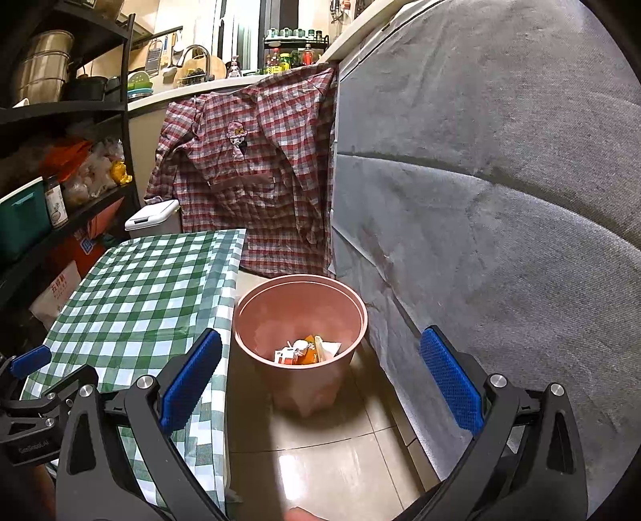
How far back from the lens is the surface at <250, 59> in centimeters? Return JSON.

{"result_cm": 114.8}

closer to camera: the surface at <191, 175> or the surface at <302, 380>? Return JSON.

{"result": "surface at <302, 380>"}

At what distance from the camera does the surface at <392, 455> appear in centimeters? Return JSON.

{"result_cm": 41.1}

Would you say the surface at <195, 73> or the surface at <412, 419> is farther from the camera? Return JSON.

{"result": "surface at <195, 73>"}

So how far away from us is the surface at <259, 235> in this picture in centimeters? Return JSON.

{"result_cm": 95.8}

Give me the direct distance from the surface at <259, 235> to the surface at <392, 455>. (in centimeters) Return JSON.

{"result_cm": 87.2}

